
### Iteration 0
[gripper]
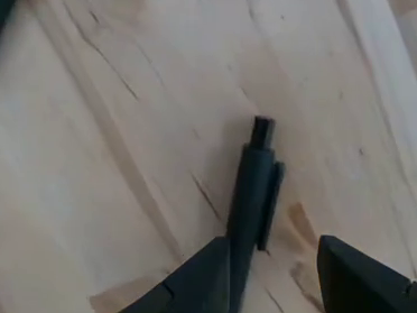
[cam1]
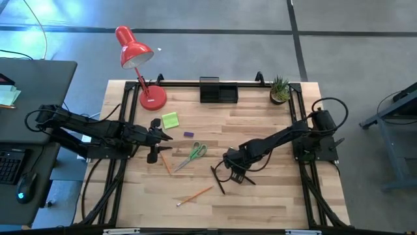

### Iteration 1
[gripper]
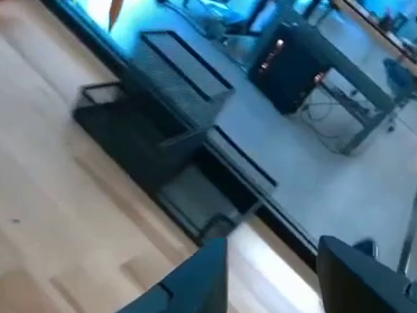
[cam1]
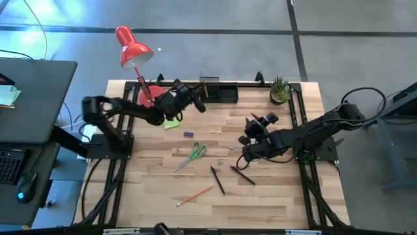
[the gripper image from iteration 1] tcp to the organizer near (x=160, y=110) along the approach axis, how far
about 0.308 metres

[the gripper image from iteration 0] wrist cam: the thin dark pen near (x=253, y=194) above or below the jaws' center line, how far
up 0.015 metres


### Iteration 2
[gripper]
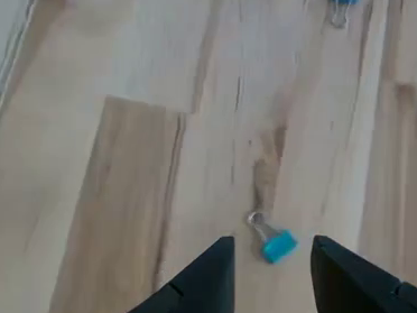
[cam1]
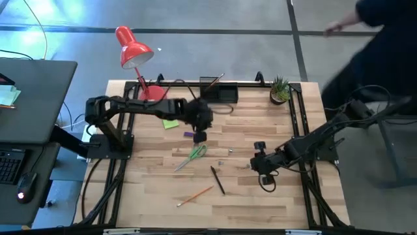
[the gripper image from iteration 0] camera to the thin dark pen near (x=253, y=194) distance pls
about 0.111 metres

